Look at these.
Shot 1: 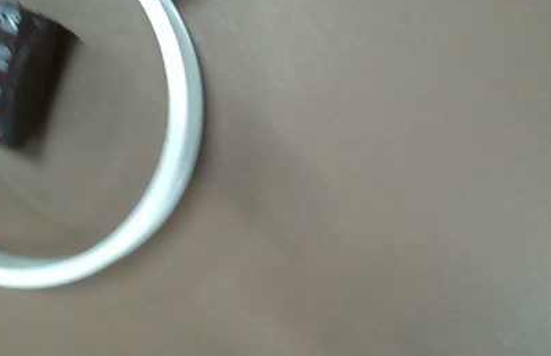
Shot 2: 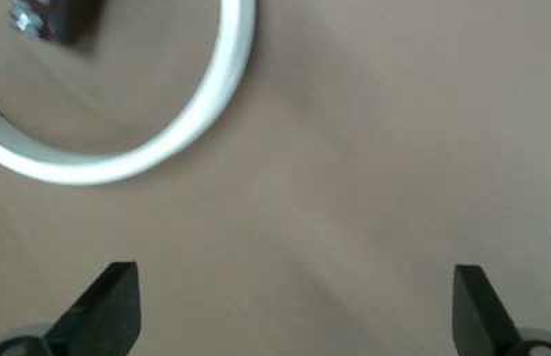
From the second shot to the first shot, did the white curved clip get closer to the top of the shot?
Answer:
no
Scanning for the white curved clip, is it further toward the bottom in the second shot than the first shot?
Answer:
no
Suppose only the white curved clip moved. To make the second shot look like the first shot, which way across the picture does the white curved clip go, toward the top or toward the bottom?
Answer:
toward the bottom
